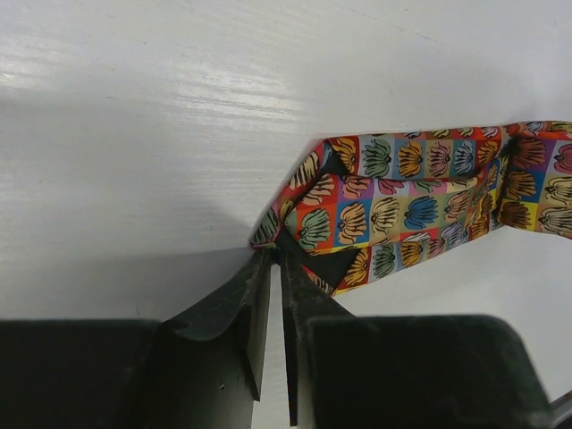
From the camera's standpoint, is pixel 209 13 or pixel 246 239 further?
pixel 246 239

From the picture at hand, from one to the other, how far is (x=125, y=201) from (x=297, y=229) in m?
0.066

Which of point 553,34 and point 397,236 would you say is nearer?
point 397,236

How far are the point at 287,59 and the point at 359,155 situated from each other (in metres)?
0.051

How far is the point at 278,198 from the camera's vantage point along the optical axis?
0.475 ft

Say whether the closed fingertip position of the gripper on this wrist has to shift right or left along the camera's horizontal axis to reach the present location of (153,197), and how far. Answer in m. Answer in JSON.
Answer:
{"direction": "left", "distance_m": 0.041}

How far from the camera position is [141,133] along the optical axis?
11.4 centimetres

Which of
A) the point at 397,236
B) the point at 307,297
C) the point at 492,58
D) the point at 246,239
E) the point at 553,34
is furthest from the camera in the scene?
the point at 553,34

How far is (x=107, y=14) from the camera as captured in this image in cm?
10.2

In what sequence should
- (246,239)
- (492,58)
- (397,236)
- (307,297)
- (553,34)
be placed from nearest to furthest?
(307,297) < (246,239) < (397,236) < (492,58) < (553,34)

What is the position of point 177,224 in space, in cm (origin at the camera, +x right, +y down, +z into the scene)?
(-4.0, 0.2, 12.7)

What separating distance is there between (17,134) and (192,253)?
65 mm

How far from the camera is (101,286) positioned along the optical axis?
0.119 m

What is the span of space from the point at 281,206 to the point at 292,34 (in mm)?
66

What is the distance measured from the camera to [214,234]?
13.5 centimetres

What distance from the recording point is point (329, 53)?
0.465ft

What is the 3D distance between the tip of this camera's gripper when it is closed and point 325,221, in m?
0.027

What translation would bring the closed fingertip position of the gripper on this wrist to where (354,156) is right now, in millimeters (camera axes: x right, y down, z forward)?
(35, -44, 5)

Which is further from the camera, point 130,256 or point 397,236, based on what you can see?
point 397,236

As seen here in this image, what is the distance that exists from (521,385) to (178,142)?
115 millimetres

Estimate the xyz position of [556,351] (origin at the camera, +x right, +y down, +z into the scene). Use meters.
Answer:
(0.275, 0.136, 0.356)

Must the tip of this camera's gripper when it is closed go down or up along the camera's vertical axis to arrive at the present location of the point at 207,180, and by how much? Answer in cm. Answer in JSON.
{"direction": "up", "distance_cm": 3.0}

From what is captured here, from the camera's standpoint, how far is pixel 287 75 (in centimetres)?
13.5

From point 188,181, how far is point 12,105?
53mm

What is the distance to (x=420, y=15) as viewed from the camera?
0.161 meters

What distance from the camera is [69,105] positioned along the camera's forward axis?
0.102 metres

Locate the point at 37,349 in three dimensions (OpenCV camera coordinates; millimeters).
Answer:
(-23, 12, 32)
